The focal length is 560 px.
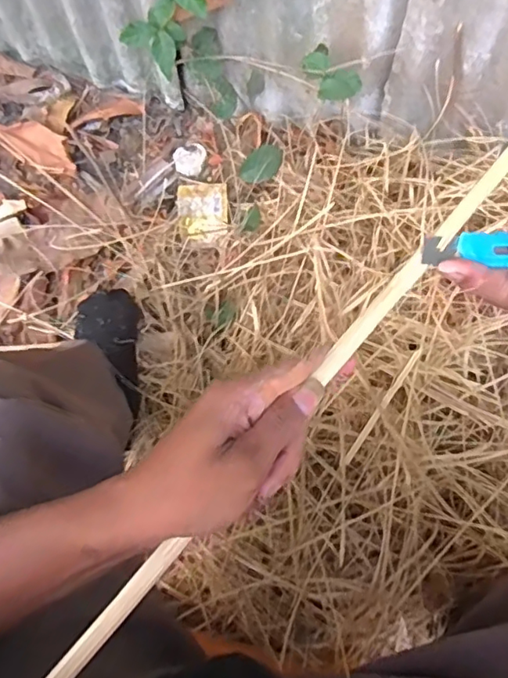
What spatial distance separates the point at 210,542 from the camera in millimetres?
697

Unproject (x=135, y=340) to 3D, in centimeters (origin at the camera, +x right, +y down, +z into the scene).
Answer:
(-16.6, -0.1, 81.4)

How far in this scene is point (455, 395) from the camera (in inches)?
26.92

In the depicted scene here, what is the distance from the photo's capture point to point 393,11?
70.5cm

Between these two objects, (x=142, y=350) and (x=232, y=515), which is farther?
(x=142, y=350)

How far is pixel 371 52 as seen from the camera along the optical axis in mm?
772

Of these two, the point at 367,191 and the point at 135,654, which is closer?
the point at 135,654

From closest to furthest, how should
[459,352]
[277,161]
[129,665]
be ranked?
[129,665]
[459,352]
[277,161]

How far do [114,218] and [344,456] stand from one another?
1.740 ft

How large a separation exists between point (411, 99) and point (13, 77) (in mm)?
730

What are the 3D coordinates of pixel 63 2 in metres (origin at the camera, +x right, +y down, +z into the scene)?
(-0.306, -0.543, 0.874)

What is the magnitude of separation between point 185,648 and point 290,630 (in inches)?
5.92

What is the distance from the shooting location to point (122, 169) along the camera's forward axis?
95.3 centimetres

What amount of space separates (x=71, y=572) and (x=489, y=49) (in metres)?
0.738

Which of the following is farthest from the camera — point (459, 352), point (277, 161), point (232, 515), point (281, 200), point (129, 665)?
point (281, 200)

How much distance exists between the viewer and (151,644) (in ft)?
1.695

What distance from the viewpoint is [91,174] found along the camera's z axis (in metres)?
0.943

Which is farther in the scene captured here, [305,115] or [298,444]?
[305,115]

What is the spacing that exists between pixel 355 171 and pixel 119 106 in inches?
17.60

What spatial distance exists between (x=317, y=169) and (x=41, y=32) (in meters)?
0.545

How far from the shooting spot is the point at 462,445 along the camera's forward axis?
0.684 metres

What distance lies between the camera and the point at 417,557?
25.42 inches

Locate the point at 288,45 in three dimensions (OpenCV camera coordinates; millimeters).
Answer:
(54, -452, 819)
